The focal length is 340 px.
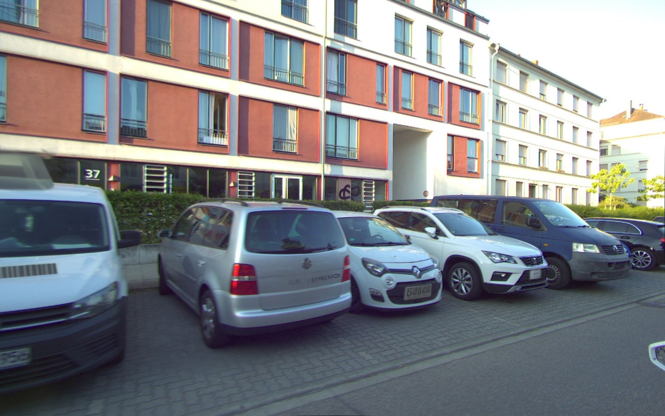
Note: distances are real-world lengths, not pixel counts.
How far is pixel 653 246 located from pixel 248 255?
11773 millimetres

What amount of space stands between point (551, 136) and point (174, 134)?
1290 inches

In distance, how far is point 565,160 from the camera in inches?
1344

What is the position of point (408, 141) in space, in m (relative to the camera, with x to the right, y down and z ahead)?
(5.34, -4.76, 24.72)

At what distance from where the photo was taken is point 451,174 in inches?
956

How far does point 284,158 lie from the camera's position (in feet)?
58.3

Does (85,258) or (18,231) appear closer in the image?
(85,258)

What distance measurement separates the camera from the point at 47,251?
316 cm

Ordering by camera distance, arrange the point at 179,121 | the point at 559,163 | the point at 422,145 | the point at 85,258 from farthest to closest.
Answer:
1. the point at 559,163
2. the point at 422,145
3. the point at 179,121
4. the point at 85,258

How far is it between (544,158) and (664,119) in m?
41.6

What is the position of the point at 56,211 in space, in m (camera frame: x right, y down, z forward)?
(-3.99, 0.02, 4.89)

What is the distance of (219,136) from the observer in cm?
1620

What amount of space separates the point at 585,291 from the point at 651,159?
2577 inches

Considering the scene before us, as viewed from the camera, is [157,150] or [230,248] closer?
[230,248]

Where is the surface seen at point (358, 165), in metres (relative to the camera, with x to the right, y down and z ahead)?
(1.38, -2.54, 20.17)

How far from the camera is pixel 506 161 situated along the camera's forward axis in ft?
91.7

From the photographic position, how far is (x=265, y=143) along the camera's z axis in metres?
17.3

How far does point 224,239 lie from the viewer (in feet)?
11.8

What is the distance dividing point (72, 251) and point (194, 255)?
3.97 ft

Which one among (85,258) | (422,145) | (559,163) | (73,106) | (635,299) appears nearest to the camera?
(85,258)

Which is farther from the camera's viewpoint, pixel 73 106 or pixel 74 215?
pixel 73 106

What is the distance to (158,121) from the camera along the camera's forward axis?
14.8 meters

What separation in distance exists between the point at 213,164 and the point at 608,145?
223ft
